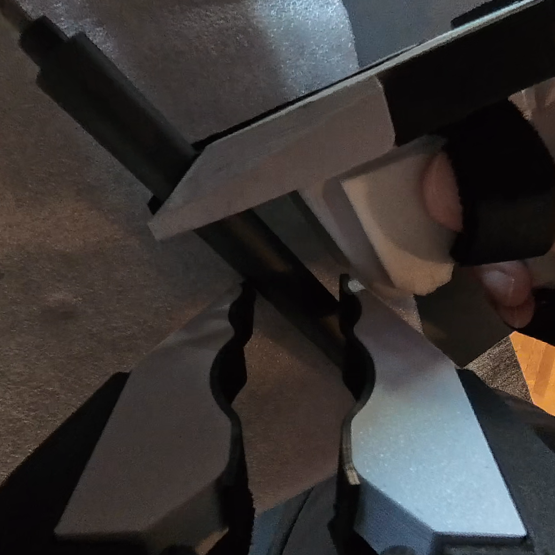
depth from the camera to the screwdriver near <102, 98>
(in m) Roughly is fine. 0.11
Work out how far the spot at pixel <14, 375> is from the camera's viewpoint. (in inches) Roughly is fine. 5
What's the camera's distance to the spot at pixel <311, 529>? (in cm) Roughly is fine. 17
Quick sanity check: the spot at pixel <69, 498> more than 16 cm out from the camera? No.
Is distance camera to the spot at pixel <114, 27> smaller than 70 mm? No.
